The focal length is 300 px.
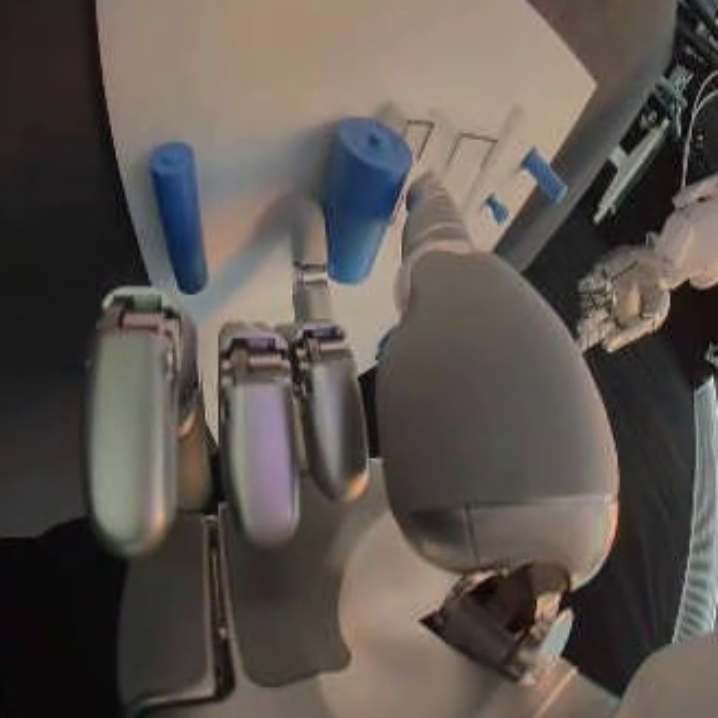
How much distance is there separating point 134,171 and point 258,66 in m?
0.051

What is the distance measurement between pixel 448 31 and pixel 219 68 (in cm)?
9.9

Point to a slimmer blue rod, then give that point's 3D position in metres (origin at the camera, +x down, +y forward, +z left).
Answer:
(175, 214), at (-0.035, 0.081, 0.060)

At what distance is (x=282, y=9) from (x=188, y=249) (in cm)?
7.3

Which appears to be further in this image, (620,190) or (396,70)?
(620,190)

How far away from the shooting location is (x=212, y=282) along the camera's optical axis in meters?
0.134

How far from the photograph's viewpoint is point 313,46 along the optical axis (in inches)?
3.01

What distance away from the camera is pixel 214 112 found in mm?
77

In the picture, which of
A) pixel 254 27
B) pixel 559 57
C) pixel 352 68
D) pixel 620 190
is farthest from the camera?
pixel 620 190

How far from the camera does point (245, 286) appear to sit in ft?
0.490

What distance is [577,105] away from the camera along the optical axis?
200mm

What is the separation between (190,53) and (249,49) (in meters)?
0.019

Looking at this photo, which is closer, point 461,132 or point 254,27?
point 254,27

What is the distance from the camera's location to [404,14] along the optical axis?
0.261ft

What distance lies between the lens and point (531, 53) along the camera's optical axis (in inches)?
4.81

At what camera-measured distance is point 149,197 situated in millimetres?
84

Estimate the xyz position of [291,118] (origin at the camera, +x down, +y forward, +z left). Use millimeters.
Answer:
(-71, 94, 26)

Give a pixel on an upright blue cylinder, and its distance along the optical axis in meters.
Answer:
[365,193], 0.105 meters

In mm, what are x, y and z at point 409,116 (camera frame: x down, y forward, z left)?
(-92, 120, -24)
